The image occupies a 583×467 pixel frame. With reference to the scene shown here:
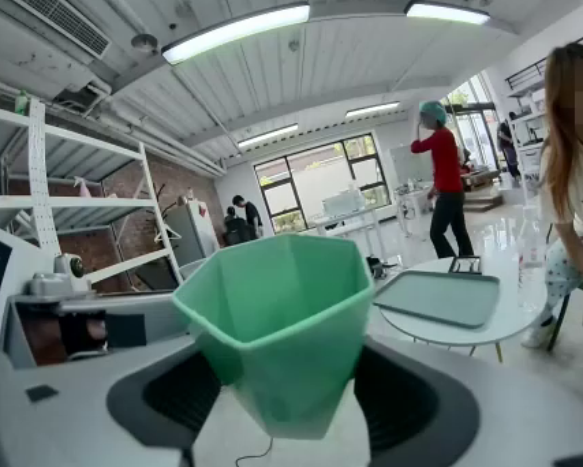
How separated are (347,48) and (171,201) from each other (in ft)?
11.040

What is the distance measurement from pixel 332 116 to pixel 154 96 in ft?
12.016

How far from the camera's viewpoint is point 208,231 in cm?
263.9

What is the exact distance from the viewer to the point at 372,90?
3245 mm

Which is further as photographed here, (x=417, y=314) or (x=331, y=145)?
(x=331, y=145)

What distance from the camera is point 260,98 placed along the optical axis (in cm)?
291.9

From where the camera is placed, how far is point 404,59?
8.200 ft

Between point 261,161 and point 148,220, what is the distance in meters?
3.247

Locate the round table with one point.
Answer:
(496, 317)

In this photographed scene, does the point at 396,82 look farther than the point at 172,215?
Yes

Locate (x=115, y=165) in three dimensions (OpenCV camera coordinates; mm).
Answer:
(-1533, -596, 1414)

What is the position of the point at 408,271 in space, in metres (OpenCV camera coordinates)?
(0.435, 0.138, 0.704)

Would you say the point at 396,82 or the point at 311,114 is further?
the point at 311,114

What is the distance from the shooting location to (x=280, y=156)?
4851 mm

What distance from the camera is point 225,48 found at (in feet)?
5.533

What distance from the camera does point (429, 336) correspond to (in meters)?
0.381

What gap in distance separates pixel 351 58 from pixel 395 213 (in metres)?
3.864

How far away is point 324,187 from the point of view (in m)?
4.980
